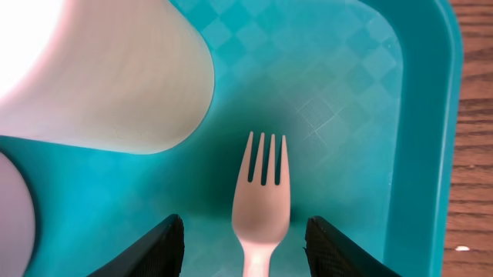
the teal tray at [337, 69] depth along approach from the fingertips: 5.2 centimeters.
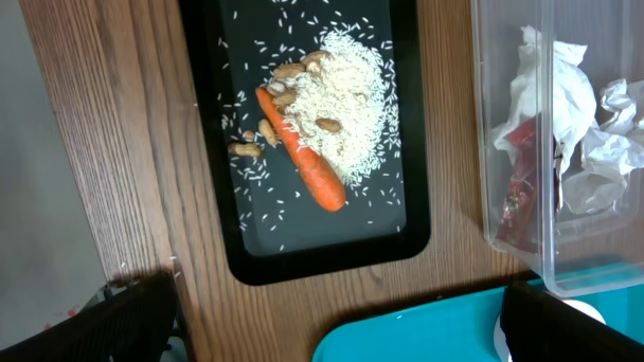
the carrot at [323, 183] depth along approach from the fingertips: 20.5 centimeters.
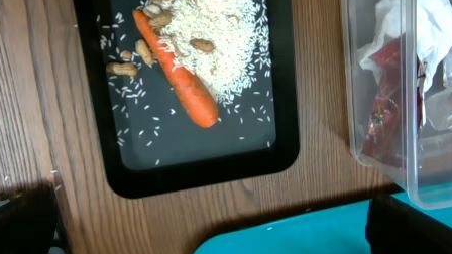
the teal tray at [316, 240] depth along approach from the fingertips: 20.2 centimeters.
